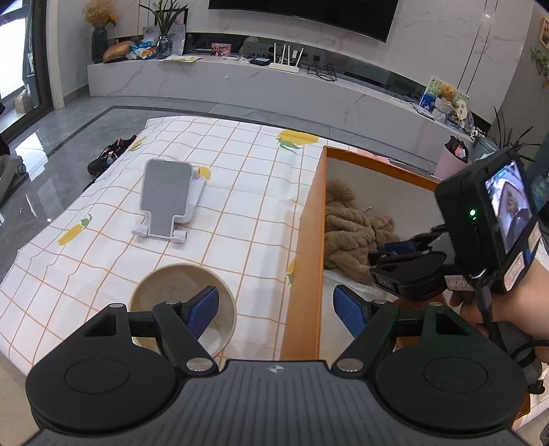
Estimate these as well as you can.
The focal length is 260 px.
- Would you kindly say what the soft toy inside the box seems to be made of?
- It seems to be made of soft, fluffy plush fabric.
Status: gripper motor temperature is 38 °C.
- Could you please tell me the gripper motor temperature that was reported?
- The reported gripper motor temperature is 38 °C.
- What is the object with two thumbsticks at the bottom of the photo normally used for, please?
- Playing video games
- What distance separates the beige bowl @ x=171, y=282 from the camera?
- 7.1 in
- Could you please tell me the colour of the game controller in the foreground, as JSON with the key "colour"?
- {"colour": "black"}
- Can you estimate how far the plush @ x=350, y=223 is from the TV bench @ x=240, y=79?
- 60.0 in
